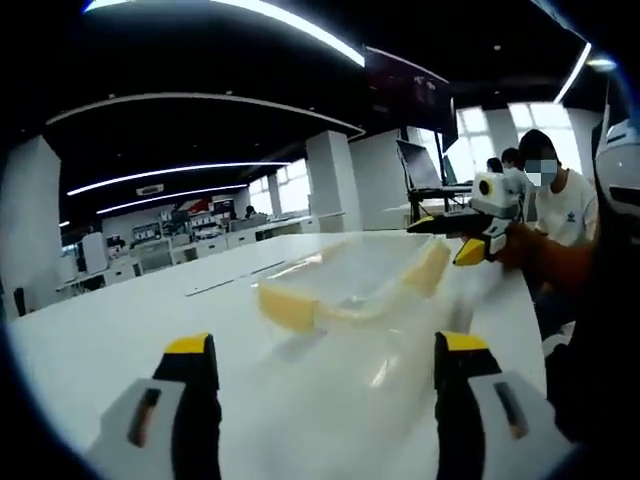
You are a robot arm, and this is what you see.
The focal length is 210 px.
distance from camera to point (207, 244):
7.1 feet.
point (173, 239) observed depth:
7.8 feet.
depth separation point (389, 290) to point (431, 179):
2.6 feet.
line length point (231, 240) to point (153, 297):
6.8 feet.
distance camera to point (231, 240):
7.7 feet.
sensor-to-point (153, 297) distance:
1.3 feet.
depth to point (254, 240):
8.4 feet.
